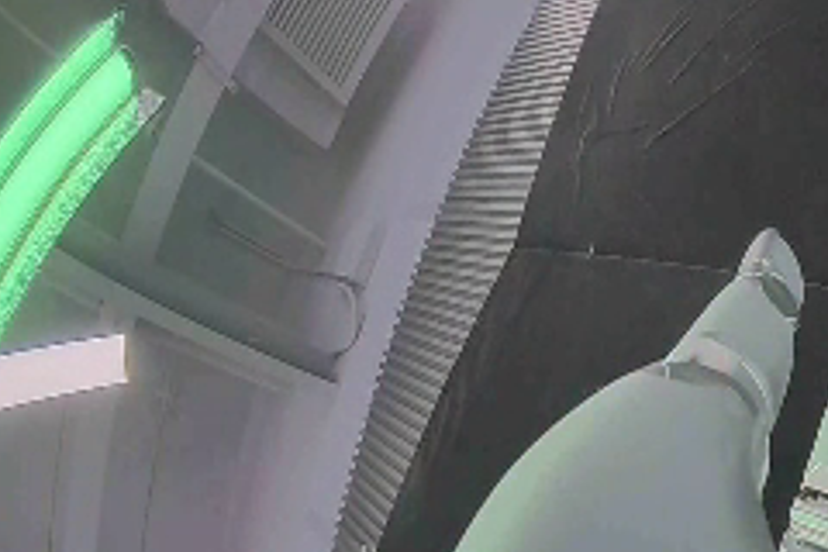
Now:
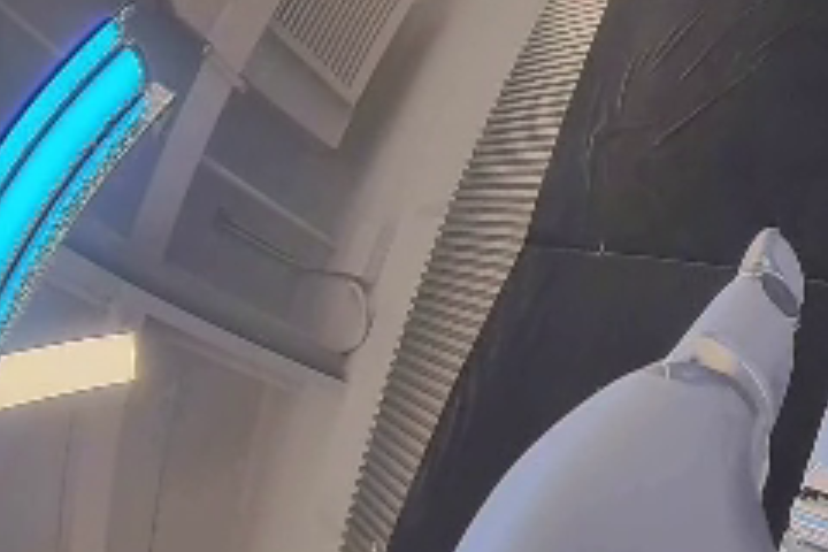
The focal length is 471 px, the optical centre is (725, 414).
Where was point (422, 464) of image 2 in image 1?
[412, 466]
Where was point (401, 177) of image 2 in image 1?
[392, 178]
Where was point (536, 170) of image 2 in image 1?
[526, 172]
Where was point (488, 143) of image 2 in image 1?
[478, 144]
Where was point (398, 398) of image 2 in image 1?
[389, 400]
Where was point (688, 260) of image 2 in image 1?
[677, 262]
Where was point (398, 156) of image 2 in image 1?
[389, 158]
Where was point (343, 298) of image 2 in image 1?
[333, 300]
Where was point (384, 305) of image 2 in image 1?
[374, 306]
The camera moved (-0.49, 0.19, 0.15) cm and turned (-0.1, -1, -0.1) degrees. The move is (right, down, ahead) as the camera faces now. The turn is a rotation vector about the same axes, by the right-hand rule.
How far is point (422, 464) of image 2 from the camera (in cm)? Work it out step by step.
Match in image 1: (412, 466)
Lens distortion: too large to triangulate
Depth by eye ~ 110.2 cm
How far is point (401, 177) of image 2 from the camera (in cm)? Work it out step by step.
Match in image 1: (392, 178)
Lens distortion: too large to triangulate
Depth by eye ~ 133.5 cm
